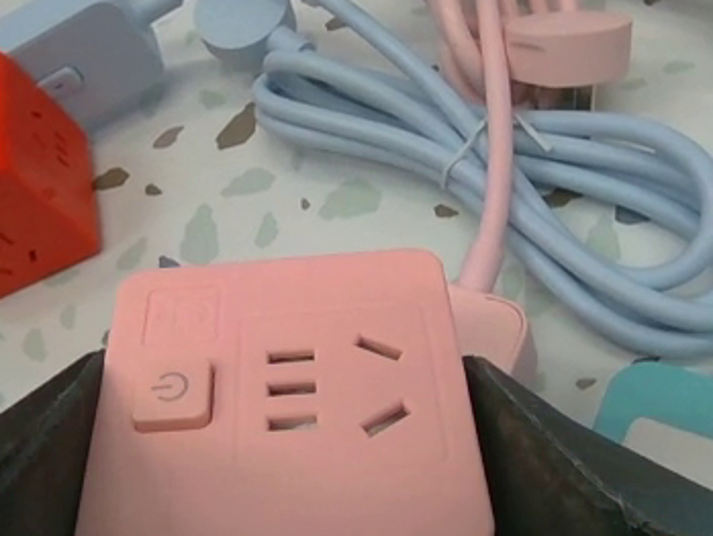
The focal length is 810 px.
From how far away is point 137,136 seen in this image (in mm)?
327

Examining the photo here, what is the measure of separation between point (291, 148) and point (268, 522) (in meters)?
0.205

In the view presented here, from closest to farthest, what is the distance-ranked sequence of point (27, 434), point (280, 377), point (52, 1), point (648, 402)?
point (27, 434)
point (280, 377)
point (648, 402)
point (52, 1)

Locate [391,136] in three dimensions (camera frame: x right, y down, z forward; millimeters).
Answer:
(10, -41, 254)

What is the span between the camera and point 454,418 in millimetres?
119

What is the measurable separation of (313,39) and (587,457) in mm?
259

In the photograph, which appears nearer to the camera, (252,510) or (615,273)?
(252,510)

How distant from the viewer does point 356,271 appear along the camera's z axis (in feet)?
0.453

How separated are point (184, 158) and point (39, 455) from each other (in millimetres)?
225

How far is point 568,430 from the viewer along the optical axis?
0.352 feet

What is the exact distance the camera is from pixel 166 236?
295 millimetres

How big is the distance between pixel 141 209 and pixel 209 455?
0.205 meters

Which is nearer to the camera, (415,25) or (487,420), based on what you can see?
(487,420)

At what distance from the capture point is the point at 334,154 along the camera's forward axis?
290mm

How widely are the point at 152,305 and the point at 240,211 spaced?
0.157 m

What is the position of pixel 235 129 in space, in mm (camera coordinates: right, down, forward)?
(-47, -54, 311)

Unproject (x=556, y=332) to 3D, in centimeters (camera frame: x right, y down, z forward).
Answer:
(5.6, 1.8, 23.3)

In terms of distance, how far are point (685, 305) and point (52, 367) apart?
206 millimetres

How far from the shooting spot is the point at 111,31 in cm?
29.3

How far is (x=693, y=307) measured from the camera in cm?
20.8

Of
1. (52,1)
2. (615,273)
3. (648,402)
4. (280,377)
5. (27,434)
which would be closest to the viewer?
(27,434)

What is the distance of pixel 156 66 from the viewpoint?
313 mm

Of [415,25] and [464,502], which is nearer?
[464,502]
